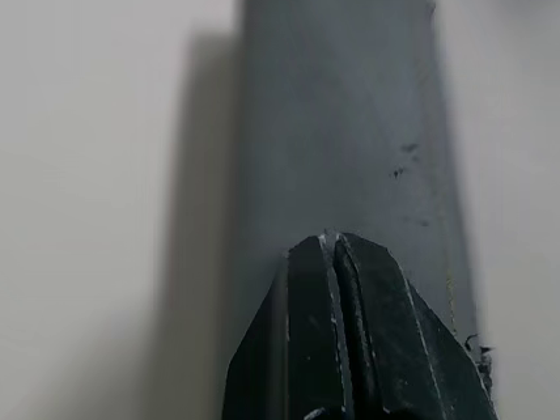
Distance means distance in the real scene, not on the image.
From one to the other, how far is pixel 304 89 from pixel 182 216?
0.144ft

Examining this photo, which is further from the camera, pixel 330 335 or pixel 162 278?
pixel 162 278

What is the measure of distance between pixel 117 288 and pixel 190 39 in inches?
3.02

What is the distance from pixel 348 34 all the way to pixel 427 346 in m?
0.082

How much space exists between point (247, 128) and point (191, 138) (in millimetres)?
28

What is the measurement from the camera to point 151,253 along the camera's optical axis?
126mm

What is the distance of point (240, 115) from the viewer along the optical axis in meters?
0.121

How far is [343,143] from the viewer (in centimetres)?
11.1

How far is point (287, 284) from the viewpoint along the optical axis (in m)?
0.073

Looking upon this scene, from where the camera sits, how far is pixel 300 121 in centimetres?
11.3

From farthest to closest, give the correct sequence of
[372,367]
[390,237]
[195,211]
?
1. [195,211]
2. [390,237]
3. [372,367]

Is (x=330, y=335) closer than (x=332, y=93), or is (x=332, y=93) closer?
(x=330, y=335)

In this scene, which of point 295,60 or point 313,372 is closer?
point 313,372

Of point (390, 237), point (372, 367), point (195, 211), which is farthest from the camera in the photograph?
point (195, 211)

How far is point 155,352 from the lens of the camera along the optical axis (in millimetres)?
117

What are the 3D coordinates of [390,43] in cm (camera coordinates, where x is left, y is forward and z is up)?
(-2.6, 12.2, 4.0)

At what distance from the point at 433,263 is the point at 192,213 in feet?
0.198

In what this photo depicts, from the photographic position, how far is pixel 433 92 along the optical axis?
0.390ft

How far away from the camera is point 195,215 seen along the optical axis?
13.0 cm

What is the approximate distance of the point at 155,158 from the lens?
0.136 meters

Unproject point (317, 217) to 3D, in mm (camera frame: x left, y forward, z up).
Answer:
(-8, 105, -2)

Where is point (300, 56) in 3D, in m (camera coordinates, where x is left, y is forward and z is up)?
(-0.005, 0.119, 0.036)
